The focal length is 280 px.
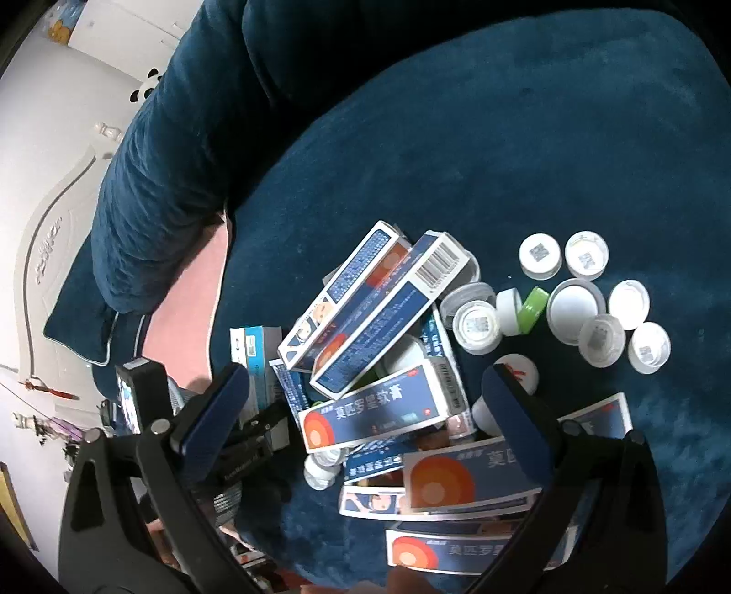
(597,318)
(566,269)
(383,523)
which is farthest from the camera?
(383,523)

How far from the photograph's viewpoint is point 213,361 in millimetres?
381

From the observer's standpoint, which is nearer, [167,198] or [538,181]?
[538,181]

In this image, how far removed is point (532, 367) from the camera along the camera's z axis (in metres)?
0.137

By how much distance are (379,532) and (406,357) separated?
16.2 cm

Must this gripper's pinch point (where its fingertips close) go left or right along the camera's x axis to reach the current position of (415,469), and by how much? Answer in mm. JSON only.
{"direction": "right", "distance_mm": 29}

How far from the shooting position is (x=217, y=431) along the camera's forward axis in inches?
3.18

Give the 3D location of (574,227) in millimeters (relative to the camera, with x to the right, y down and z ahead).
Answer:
(155, -47, 156)

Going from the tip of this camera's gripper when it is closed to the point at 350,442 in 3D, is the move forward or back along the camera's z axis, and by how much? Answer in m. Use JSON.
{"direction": "forward", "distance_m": 0.040}

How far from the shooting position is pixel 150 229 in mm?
426

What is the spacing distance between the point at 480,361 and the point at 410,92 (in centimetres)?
32.6

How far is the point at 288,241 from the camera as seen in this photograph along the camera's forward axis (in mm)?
347

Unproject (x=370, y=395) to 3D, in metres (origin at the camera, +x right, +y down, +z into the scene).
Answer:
(0.006, 0.064, 0.166)

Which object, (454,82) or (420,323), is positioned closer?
(420,323)

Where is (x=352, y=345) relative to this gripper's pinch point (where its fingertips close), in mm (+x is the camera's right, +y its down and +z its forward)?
(-6, -4, 42)

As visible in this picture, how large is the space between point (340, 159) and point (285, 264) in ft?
0.497

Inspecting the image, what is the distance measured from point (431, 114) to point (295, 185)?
213mm

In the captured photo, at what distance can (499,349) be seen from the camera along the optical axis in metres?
0.168

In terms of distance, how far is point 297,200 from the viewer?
14.26 inches

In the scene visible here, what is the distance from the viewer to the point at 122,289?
54.4 cm

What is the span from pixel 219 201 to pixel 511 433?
0.550 metres

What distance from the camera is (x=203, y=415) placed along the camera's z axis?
0.245 feet

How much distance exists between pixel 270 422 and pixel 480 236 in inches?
9.05

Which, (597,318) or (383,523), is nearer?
(597,318)

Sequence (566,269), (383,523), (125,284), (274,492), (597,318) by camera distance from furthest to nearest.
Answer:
1. (125,284)
2. (274,492)
3. (383,523)
4. (566,269)
5. (597,318)

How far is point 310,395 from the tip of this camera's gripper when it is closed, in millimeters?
142

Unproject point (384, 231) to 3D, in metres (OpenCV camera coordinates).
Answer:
(0.016, -0.041, 0.188)
